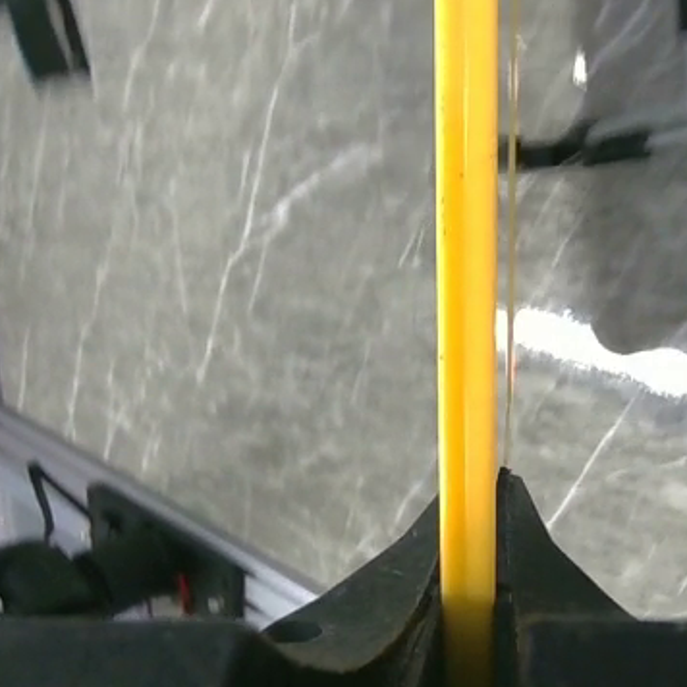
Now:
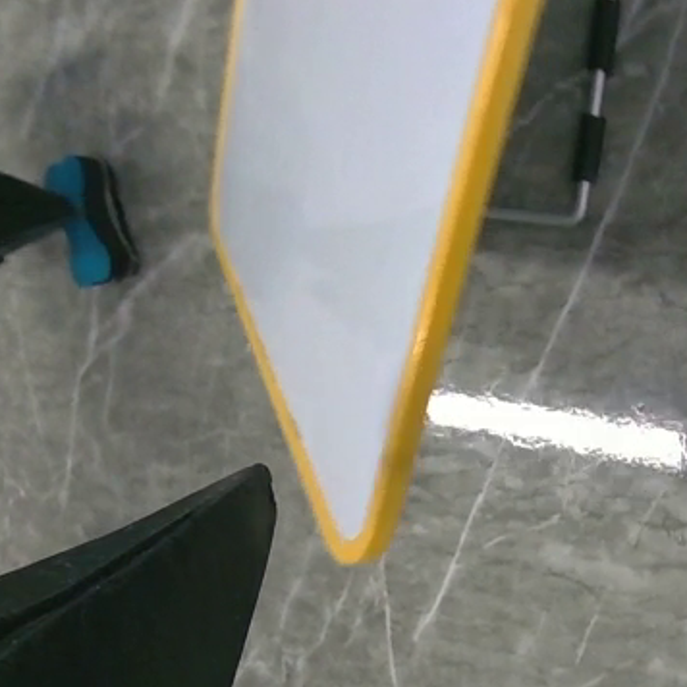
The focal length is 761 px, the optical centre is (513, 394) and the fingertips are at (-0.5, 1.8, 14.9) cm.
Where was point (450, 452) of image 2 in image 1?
[588, 385]
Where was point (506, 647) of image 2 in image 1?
[613, 569]
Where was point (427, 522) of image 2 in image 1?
[555, 446]
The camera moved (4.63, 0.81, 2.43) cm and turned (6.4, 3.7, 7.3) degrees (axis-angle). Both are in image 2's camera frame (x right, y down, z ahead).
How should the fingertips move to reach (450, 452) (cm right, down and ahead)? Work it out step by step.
In image 1: (588, 385)
Lens distortion: small
Corrected for the turn = (588, 385) rotated by (-6.4, -3.7, -7.3) degrees = (543, 464)
Disparity in x = 543 − 450 = 93 px
Pixels from centre = 543 − 513 = 30 px
Depth = (focal length × move right − pixels from centre × move ahead) ÷ disparity = (761 × 4.63 − 30 × 2.43) ÷ 93 = (3523.43 − 72.9) ÷ 93 = 3450.53 ÷ 93 = 37.1 cm
Right of the camera = (x − centre x) × depth ÷ focal length = (450 − 513) × 37.1 ÷ 761 = -3.1 cm
Down from the camera = (y − centre y) × depth ÷ focal length = (452 − 394) × 37.1 ÷ 761 = 2.8 cm
From the fingertips = (right, down, depth) − fingertips = (-3.1, 2.8, 37.1) − (-0.5, 1.8, 14.9) = (-2.6, 1.0, 22.2) cm
Between the fingers? no
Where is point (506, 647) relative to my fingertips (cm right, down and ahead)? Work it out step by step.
In image 1: (613, 569)
Lens distortion: small
Corrected for the turn = (613, 569) rotated by (-6.4, -3.7, -7.3) degrees = (593, 648)
Disparity in x = 593 − 506 = 87 px
Pixels from centre = 593 − 513 = 80 px
Depth = (focal length × move right − pixels from centre × move ahead) ÷ disparity = (761 × 4.63 − 80 × 2.43) ÷ 87 = (3523.43 − 194.4) ÷ 87 = 3329.03 ÷ 87 = 38.3 cm
Right of the camera = (x − centre x) × depth ÷ focal length = (506 − 513) × 38.3 ÷ 761 = -0.4 cm
Down from the camera = (y − centre y) × depth ÷ focal length = (647 − 394) × 38.3 ÷ 761 = 12.7 cm
From the fingertips = (right, down, depth) − fingertips = (-0.4, 12.7, 38.3) − (-0.5, 1.8, 14.9) = (0.1, 10.9, 23.4) cm
Between the fingers? no
